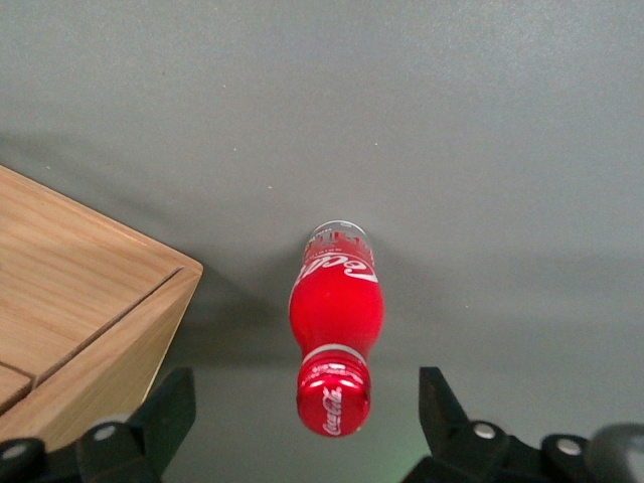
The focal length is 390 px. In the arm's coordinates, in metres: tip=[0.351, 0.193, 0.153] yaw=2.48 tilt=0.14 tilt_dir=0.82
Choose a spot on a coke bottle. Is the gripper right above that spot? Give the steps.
Coke bottle: at (336, 307)
Going straight down, the gripper lands at: (302, 375)
Offset right in the picture ≈ 0.014 m
Offset up in the picture ≈ 0.015 m
Picture right, in the arm's axes = (cos(yaw), sin(yaw)) = (cos(2.48), sin(2.48)) = (-0.789, 0.614)
Picture up, in the arm's axes = (-sin(yaw), cos(yaw)) = (-0.614, -0.789)
Move = offset right * picture right + offset up * picture up = 0.014 * (-0.789, 0.614) + 0.015 * (-0.614, -0.789) = (-0.020, -0.003) m
Target = tip + move = (0.351, 0.193) + (-0.020, -0.003) = (0.331, 0.190) m
Distance to move = sqrt((-0.020)^2 + (-0.003)^2) = 0.02022 m
Lined up (within 0.02 m)? 0.02022 >= 0.02, so no
